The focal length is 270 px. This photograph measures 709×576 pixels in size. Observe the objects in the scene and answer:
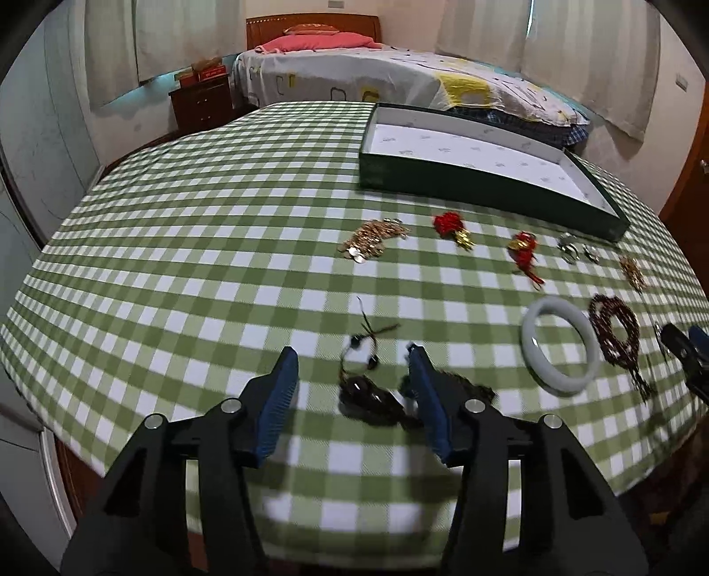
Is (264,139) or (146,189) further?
(264,139)

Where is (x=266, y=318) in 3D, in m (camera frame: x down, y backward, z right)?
(0.018, -0.152, -0.051)

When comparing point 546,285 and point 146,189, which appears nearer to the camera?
point 546,285

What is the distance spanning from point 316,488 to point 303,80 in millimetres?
1236

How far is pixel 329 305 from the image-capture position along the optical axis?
15.9cm

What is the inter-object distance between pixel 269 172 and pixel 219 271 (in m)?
0.139

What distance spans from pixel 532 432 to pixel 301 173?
0.274m

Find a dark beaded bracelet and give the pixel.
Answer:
(363, 385)

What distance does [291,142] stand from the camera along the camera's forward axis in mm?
312

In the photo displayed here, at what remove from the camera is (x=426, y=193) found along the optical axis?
0.232 metres

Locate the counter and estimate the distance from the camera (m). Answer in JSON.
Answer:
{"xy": [177, 266], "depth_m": 0.176}

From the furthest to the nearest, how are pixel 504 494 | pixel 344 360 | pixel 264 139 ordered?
pixel 264 139 > pixel 344 360 > pixel 504 494

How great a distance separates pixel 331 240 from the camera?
0.193 meters

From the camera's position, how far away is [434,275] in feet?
0.575

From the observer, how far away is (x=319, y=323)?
0.496 ft

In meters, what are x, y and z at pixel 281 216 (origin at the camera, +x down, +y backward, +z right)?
(-0.056, -0.211, -0.059)

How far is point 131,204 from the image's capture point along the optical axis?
0.238m

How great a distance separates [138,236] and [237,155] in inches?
6.34

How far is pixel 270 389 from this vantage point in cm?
8.2
